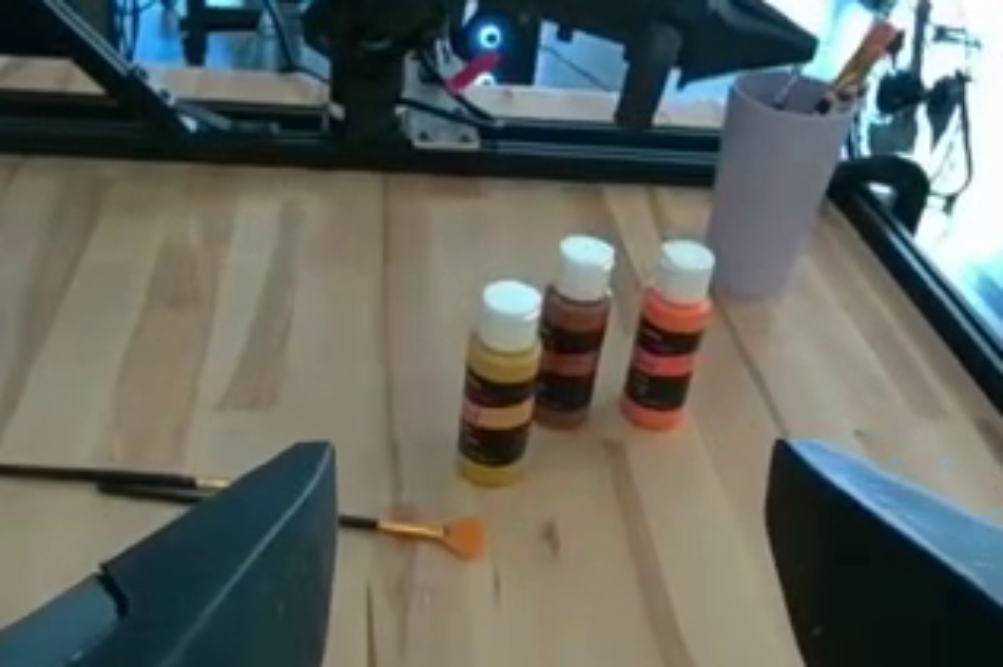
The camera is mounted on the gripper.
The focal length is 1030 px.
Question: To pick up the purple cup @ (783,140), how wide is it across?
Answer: Roughly 7 cm.

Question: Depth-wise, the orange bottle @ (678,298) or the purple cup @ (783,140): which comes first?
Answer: The orange bottle is nearer.

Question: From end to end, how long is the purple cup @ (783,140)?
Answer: I'd guess 14 cm.

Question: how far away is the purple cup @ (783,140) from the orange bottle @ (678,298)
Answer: It's about 16 cm.

